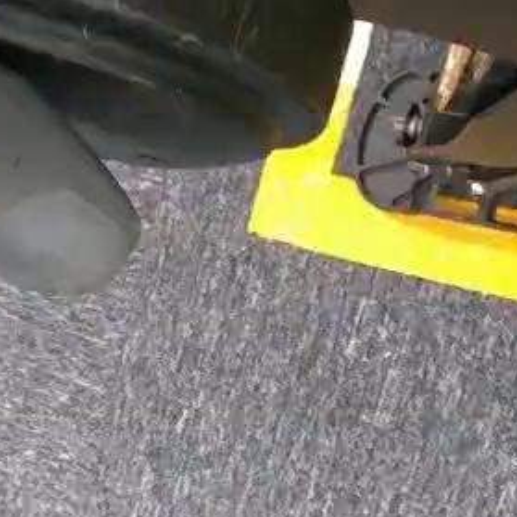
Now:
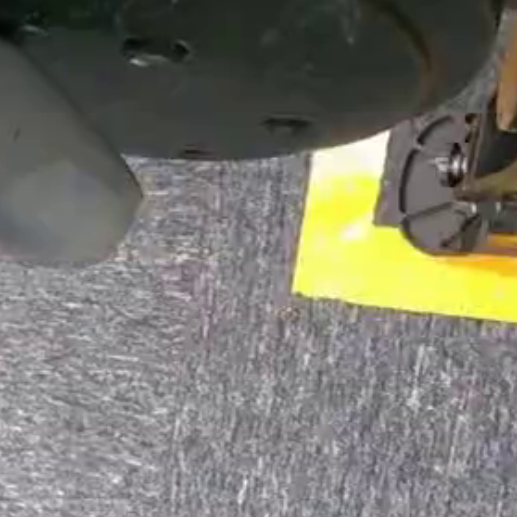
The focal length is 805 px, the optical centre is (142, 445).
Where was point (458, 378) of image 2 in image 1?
[393, 334]
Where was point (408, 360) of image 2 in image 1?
[350, 310]
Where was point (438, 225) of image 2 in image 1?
[391, 181]
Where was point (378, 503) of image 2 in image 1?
[307, 444]
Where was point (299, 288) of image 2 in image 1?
[255, 227]
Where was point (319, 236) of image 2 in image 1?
[279, 178]
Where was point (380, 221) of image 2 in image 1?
[339, 170]
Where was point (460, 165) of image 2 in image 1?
[416, 127]
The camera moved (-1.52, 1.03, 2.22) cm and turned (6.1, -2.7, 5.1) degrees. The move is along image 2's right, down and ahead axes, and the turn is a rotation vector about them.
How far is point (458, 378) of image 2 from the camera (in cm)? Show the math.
In image 1: (393, 334)
Lens distortion: small
Without the rotation = (393, 334) rotated by (-6.1, 2.7, -5.1) degrees = (425, 396)
Shift in x = 425 - 458 = -33 px
Pixels from centre = 425 - 142 = 283 px
Depth = (focal length * move right - pixels from centre * move ahead) / shift = (805 * (-1.52) - 283 * 2.22) / (-33) = (-1223.6 - 628.26) / (-33) = -1851.86 / (-33) = 56.1 cm
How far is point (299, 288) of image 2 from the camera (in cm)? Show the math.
In image 1: (255, 227)
Lens distortion: small
Without the rotation = (255, 227) rotated by (-6.1, 2.7, -5.1) degrees = (275, 305)
Shift in x = 275 - 299 = -24 px
Pixels from centre = 275 - 142 = 133 px
Depth = (focal length * move right - pixels from centre * move ahead) / shift = (805 * (-1.52) - 133 * 2.22) / (-24) = (-1223.6 - 295.26) / (-24) = -1518.86 / (-24) = 63.3 cm
